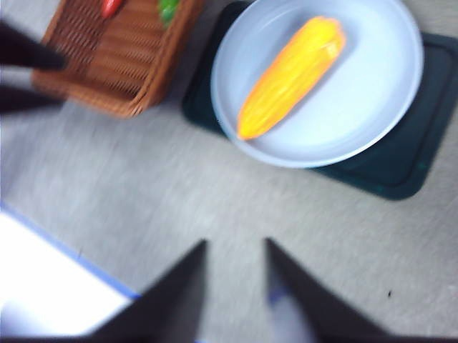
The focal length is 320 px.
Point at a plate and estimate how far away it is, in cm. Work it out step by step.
Pixel: (365, 94)
Opposite edges: (211, 83), (419, 83)
Size in the image = 419 - 211 = 208 px
Real size: about 19.9 cm
Distance = focal length * real size / size in the image = 320 * 19.9 / 208 = 30.6 cm
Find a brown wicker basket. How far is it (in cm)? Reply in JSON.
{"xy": [123, 56], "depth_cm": 42.1}
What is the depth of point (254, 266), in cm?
32.6
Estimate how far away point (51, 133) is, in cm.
45.9
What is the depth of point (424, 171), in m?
0.286
